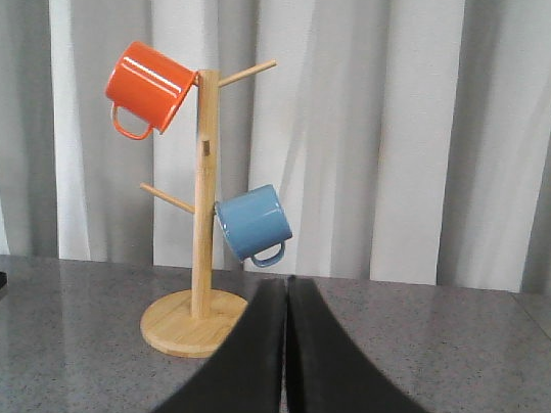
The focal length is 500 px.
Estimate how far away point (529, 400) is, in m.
0.50
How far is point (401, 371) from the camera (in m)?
0.53
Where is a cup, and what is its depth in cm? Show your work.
Location: (149, 83)
Edges: (111, 77), (175, 111)
Apparent span = √((175 − 111)² + (111 − 77)²) = 72 px
True span ≈ 6.8 cm
Depth = focal length × true span / apparent span = 500 × 6.8 / 72 = 47.2 cm
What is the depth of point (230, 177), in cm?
72.5
